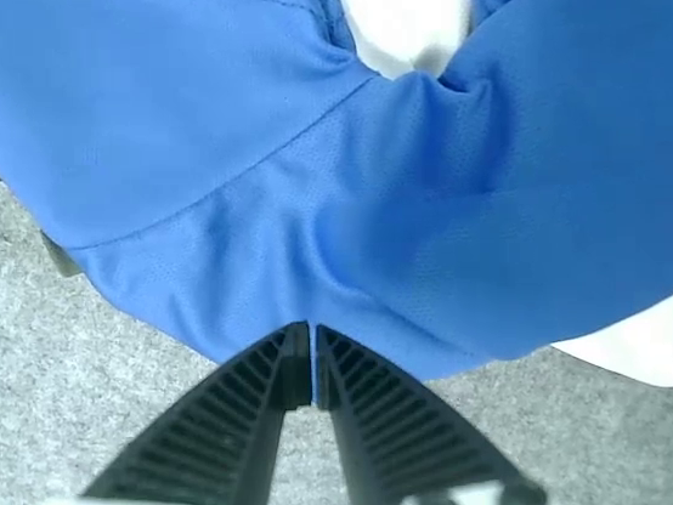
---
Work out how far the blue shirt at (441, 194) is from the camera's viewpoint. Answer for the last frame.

Roughly 13.9 cm

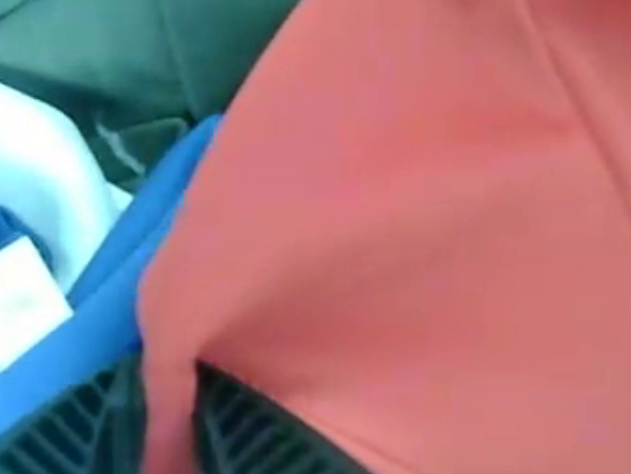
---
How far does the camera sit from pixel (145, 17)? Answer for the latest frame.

Roughly 14.7 cm

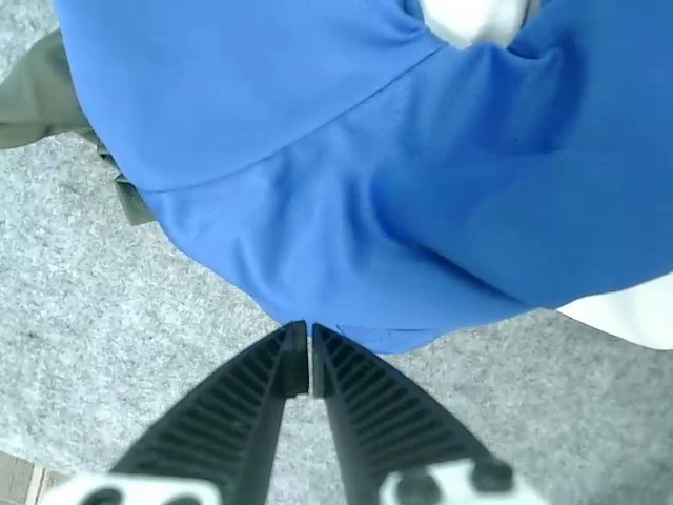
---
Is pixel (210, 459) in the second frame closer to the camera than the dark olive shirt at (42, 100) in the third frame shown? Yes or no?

Yes

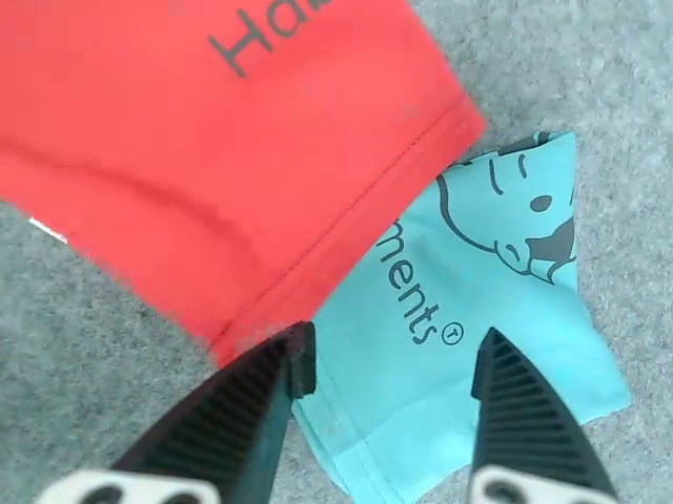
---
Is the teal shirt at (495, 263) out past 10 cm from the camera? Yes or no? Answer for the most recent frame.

Yes

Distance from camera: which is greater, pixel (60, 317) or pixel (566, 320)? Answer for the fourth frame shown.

Pixel (566, 320)

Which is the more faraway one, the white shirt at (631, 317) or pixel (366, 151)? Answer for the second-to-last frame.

The white shirt at (631, 317)

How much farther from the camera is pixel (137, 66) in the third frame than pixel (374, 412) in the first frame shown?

4.1 cm

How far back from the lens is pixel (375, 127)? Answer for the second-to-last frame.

Roughly 15.4 cm

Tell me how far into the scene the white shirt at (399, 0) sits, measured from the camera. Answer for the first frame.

Roughly 15.6 cm

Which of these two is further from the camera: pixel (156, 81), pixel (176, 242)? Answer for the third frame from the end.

Pixel (156, 81)

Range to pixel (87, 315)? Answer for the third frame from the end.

Roughly 12.4 cm

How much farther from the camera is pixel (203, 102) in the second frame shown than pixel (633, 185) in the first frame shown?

2.3 cm

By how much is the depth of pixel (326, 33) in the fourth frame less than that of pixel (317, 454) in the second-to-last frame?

7.0 cm

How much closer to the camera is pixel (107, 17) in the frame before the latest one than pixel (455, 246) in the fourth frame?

8.0 cm

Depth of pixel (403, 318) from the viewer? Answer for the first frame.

Roughly 14.9 cm

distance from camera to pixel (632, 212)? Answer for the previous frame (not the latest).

Roughly 12.7 cm

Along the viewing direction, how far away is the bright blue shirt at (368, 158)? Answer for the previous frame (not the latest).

Roughly 15.9 cm

